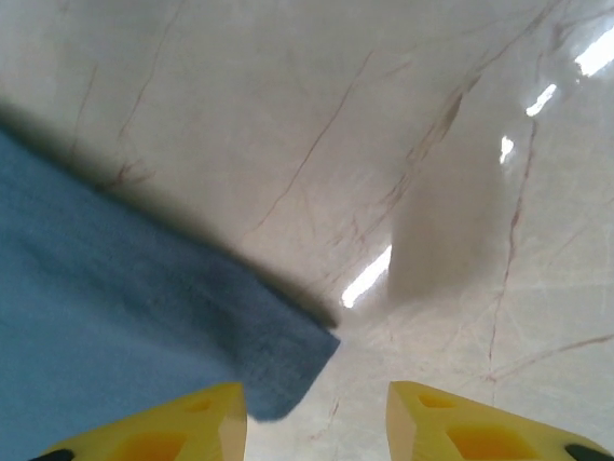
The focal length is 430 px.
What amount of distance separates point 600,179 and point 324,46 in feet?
0.177

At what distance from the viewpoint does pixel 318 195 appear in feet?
0.279

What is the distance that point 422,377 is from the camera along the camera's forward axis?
11.4 cm

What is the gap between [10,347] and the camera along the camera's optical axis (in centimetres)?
12.6

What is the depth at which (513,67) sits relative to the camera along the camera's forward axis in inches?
2.61

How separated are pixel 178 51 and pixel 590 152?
72 millimetres

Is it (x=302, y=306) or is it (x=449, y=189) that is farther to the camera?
(x=302, y=306)

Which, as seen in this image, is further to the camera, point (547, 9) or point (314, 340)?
point (314, 340)

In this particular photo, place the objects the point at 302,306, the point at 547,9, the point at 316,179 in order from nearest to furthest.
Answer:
1. the point at 547,9
2. the point at 316,179
3. the point at 302,306

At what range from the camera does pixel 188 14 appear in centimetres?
6.9

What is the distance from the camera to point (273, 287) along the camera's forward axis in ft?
0.334

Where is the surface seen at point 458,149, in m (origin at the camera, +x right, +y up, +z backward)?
(0.027, 0.014, -0.075)

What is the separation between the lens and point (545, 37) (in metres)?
0.063

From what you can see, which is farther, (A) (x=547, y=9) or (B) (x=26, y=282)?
(B) (x=26, y=282)

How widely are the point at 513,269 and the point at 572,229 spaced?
0.045 feet

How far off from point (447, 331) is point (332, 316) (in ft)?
0.092

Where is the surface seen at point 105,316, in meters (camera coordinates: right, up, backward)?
(-0.051, -0.022, -0.106)

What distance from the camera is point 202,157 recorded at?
3.29 inches

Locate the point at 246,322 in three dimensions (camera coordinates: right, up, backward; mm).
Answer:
(-15, -23, -105)

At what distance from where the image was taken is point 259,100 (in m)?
0.075

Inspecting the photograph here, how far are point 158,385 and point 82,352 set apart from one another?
2.4 centimetres

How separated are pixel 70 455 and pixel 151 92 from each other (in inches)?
2.39

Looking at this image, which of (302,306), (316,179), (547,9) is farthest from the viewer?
(302,306)
